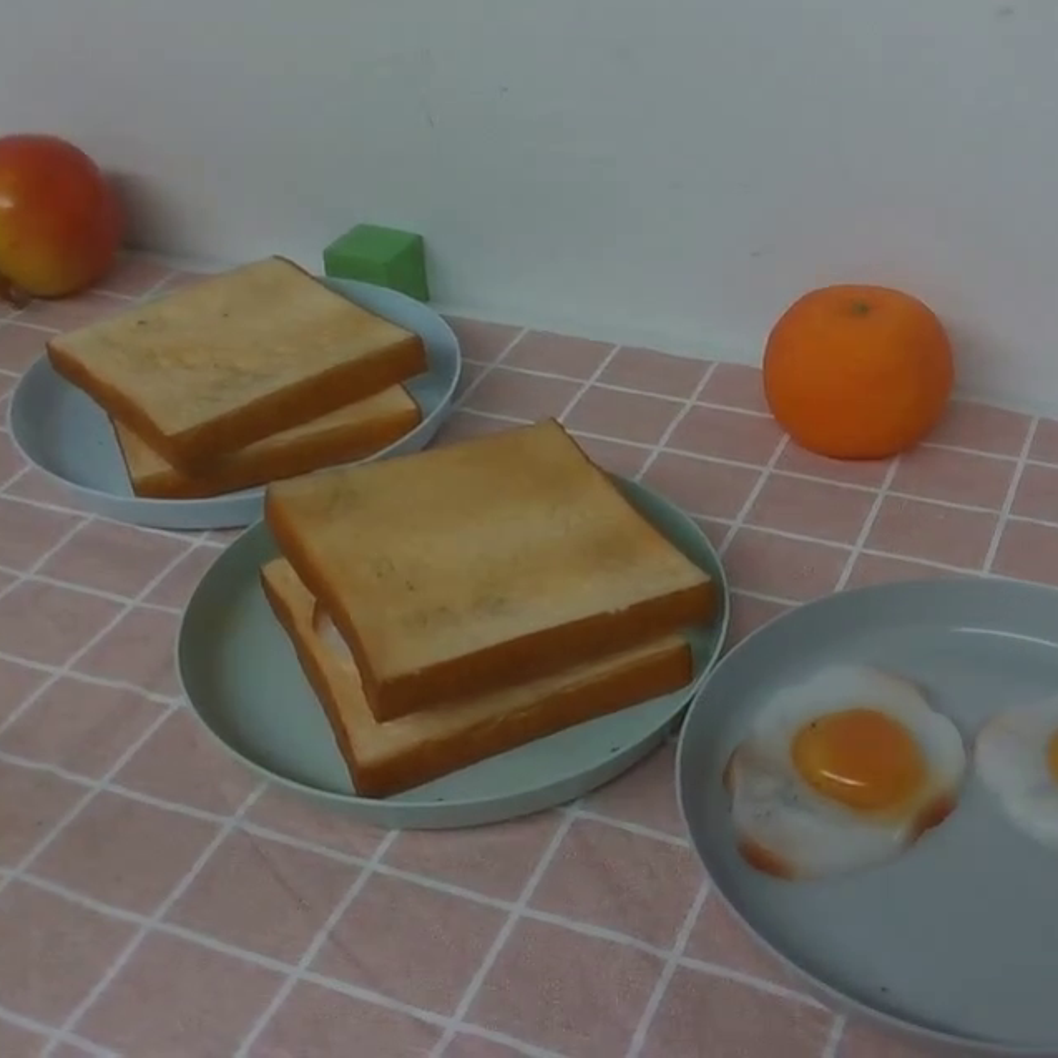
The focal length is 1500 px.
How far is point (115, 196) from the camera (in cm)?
74.7
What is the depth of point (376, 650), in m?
0.454
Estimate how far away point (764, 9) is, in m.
0.598
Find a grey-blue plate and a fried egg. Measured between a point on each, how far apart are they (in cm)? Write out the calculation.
Grey-blue plate: pixel (959, 944), depth ≈ 41.5 cm
Fried egg: pixel (849, 761), depth ≈ 46.2 cm
Difference across the image ≈ 4.8 cm
Depth difference = 46.2 - 41.5 = 4.7 cm
Total distance = √(difference across the image² + depth difference²) = √(4.8² + 4.7²) = 6.7 cm
